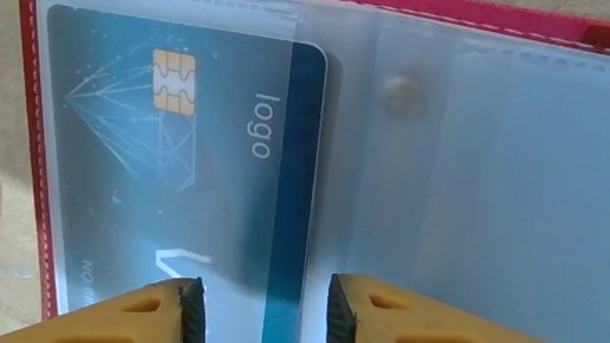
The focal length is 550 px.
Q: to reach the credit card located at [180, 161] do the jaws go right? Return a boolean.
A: false
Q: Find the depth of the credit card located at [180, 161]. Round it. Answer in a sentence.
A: From the viewpoint of this photo, the credit card located at [180, 161] is 10 centimeters away.
